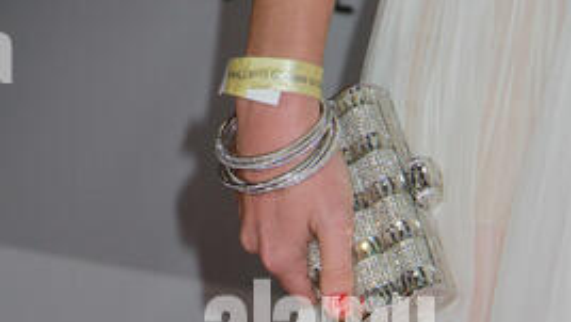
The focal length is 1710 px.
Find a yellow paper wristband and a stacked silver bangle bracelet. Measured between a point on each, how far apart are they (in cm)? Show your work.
Yellow paper wristband: at (271, 77), depth ≈ 110.8 cm
Stacked silver bangle bracelet: at (278, 156), depth ≈ 109.9 cm
Difference across the image ≈ 5.2 cm
Depth difference = 110.8 − 109.9 = 0.9 cm
Total distance = √(difference across the image² + depth difference²) = √(5.2² + 0.9²) = 5.3 cm
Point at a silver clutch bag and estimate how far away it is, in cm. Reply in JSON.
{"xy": [386, 205], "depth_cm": 110.7}
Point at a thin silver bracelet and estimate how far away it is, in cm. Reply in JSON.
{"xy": [295, 171], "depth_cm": 109.8}
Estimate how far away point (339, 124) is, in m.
1.121
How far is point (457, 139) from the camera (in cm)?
113.2
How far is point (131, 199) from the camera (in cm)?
162.9
